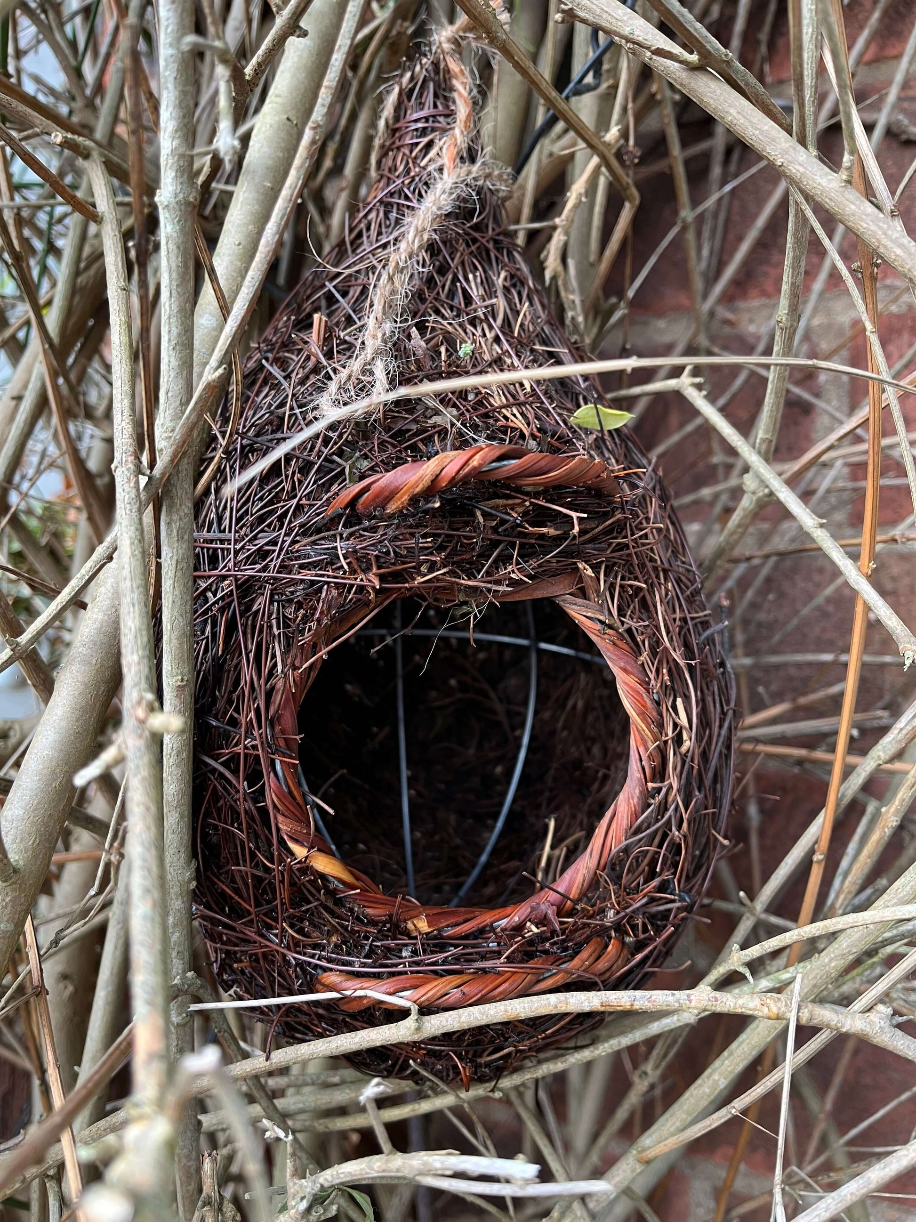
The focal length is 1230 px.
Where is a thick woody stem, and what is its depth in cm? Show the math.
Location: (133, 684)
Opposite edges: (97, 157), (155, 1102)
Apparent size = √((155 - 97)² + (1102 - 157)²) = 947 px
Physical size ≈ 16.7 cm
Distance from the camera = focal length · physical size / apparent size = 1230 · 16.7 / 947 = 21.7 cm
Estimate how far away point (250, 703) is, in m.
0.295
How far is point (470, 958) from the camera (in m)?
0.293
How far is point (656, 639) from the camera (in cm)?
30.8
